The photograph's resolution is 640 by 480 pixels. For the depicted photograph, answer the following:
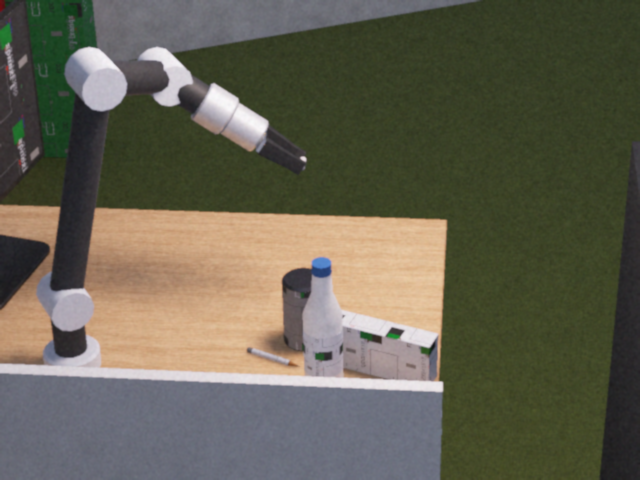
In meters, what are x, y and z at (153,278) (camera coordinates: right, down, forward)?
(-0.284, 0.066, 2.798)

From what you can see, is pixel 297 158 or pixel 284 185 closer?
pixel 297 158

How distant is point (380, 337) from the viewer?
2.512 m

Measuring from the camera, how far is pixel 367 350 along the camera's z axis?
8.321ft

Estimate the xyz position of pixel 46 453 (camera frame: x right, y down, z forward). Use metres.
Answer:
(-0.379, 0.296, 2.274)

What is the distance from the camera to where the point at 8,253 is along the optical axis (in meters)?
2.854

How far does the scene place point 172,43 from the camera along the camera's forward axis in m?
5.511

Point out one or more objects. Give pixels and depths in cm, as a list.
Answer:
- bottle [322,325]: 243.6 cm

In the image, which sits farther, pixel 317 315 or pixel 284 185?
pixel 284 185

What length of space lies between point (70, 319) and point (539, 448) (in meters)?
1.583

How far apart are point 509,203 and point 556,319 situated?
1.885 feet

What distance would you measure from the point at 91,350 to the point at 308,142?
2491mm

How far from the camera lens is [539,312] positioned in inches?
166.09

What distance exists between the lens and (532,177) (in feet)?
15.724

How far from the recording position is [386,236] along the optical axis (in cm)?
289.7

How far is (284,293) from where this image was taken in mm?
2569

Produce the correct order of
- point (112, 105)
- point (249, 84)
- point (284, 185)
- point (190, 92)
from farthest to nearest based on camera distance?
point (249, 84) → point (284, 185) → point (190, 92) → point (112, 105)

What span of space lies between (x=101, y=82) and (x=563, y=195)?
8.476 ft
